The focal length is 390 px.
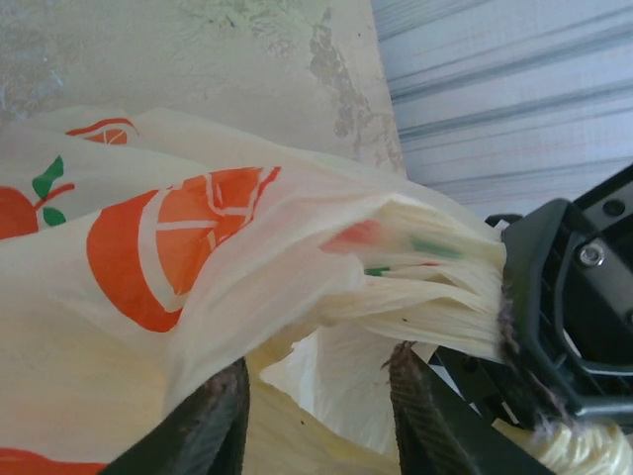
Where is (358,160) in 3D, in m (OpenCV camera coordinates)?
(0.067, -0.108, 0.562)

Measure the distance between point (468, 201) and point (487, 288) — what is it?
27.59 inches

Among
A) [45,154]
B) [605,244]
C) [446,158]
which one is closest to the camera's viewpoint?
[605,244]

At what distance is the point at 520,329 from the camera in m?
0.079

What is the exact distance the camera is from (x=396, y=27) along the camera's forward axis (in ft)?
2.233

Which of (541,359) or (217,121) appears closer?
(541,359)

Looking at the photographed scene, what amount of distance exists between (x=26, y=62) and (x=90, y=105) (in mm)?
39

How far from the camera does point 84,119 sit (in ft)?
0.819

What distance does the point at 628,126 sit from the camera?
57.8cm

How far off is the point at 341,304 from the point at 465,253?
0.128 ft

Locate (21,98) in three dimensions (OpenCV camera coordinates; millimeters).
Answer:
(-169, -79, 222)

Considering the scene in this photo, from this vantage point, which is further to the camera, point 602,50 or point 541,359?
point 602,50

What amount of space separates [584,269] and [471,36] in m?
0.644

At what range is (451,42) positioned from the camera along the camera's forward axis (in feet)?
2.123

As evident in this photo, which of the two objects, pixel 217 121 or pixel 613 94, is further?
pixel 613 94

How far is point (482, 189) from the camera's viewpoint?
0.722 m

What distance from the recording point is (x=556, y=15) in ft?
1.861

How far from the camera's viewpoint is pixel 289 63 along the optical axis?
437mm

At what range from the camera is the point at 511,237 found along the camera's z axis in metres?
0.117

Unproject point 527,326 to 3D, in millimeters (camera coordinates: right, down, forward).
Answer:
(44, 18, 78)

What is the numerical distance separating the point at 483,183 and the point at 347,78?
1.119 feet

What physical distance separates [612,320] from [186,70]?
12.86 inches

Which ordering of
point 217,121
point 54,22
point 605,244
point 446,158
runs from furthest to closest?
1. point 446,158
2. point 217,121
3. point 54,22
4. point 605,244
